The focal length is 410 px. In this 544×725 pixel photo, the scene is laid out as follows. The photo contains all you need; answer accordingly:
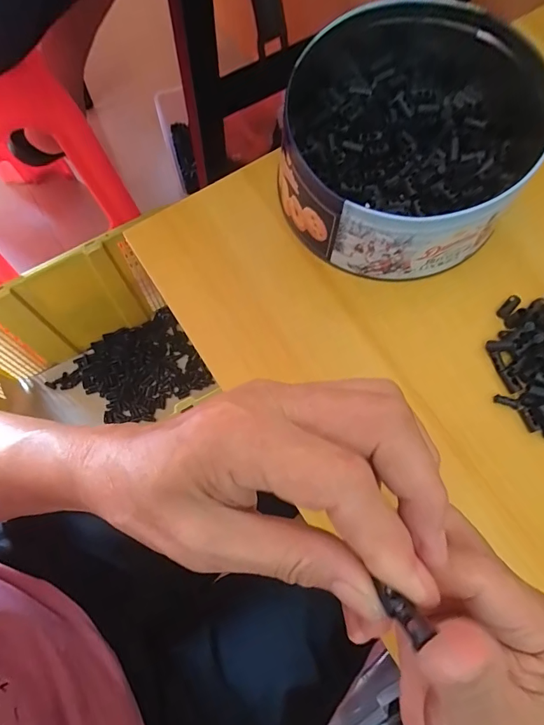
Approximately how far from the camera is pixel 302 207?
318mm

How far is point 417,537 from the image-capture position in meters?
0.129

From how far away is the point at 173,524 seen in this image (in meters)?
0.136

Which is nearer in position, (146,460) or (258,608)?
(146,460)

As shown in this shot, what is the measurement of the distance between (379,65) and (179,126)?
2.412 feet

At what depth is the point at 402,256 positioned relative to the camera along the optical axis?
309mm

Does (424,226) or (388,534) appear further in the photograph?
(424,226)

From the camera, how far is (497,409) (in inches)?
12.10

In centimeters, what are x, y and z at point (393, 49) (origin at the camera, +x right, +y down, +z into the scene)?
(10.2, -26.4, 38.2)

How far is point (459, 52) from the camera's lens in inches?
15.54

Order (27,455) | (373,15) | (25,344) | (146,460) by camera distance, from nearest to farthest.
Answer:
1. (146,460)
2. (27,455)
3. (373,15)
4. (25,344)

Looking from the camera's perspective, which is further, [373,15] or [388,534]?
[373,15]

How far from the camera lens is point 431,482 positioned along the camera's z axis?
0.420ft

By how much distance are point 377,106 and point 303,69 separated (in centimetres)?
6.7

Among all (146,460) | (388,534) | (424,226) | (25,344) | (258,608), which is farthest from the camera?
(25,344)

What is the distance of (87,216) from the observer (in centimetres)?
109.6

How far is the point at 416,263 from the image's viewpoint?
319 mm

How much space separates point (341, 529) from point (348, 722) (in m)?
0.411

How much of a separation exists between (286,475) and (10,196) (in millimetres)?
1121

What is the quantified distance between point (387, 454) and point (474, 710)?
86 mm

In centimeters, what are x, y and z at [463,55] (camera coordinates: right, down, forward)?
(16.7, -26.6, 39.5)

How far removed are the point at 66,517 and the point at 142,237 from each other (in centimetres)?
27.4

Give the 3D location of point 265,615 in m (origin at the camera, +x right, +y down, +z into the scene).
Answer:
(-0.007, 0.241, 0.362)
